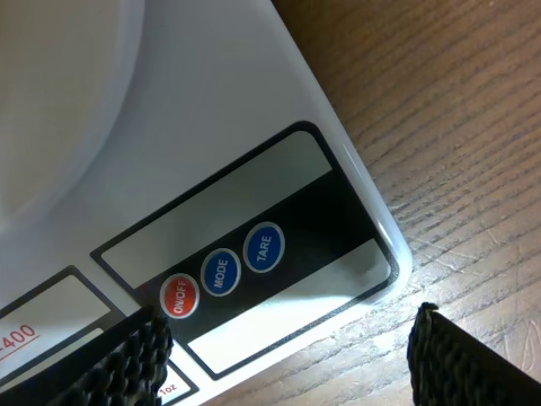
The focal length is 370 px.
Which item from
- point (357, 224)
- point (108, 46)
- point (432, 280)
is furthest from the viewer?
point (432, 280)

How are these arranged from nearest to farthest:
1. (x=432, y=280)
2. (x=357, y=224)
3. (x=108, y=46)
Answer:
(x=108, y=46)
(x=357, y=224)
(x=432, y=280)

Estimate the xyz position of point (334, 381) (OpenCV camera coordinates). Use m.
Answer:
(0.024, 0.067, 0.135)

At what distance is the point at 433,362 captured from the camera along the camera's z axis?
0.08 metres

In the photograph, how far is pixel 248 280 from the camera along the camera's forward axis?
4.11 inches

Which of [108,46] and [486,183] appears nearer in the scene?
[108,46]

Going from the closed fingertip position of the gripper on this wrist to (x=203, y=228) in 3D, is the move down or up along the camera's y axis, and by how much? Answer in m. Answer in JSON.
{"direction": "up", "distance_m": 0.027}

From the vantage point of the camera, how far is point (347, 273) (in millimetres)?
105

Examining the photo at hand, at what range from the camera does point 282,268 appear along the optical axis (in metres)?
0.10

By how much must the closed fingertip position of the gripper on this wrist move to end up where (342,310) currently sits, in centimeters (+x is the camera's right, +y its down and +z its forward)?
(1.7, -0.1, 1.5)

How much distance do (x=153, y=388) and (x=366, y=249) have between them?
7.1cm

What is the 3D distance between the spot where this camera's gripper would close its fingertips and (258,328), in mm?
19

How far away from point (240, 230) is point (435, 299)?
0.08 metres

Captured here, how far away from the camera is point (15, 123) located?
75 mm

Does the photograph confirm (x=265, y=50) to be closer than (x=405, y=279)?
Yes

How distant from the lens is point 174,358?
113 millimetres

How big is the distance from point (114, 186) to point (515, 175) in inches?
4.73

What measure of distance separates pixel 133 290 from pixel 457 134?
107mm

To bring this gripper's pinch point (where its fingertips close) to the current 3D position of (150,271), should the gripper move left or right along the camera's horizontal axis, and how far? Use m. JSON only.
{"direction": "left", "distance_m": 0.038}

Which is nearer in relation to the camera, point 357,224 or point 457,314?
point 357,224

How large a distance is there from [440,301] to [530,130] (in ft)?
0.21

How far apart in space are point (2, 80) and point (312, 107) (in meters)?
0.06

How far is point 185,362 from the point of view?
4.50 inches

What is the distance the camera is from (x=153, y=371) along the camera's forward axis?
0.312 feet

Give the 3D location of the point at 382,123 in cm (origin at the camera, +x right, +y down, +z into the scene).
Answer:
(3.5, -2.4, 11.1)

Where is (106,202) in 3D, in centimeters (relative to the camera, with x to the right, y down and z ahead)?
(-4.1, 0.0, 9.5)

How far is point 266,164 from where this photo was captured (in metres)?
0.09
